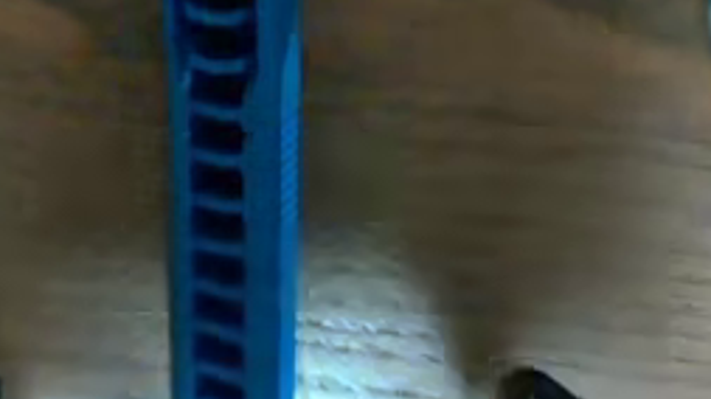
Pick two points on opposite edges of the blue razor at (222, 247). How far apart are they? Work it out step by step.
Actual size ≈ 1.3 cm
Opposite edges: (173, 248), (297, 246)
Apparent size = √((297 - 173)² + (248 - 246)²) = 124 px
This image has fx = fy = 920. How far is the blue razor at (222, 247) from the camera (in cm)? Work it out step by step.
Depth = focal length × actual size / apparent size = 920 × 1.3 / 124 = 9.6 cm
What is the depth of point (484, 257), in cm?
9.9
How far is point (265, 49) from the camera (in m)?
0.087
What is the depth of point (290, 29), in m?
0.089
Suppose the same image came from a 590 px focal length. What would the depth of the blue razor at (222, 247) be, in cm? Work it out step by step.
Depth = focal length × actual size / apparent size = 590 × 1.3 / 124 = 6.2 cm
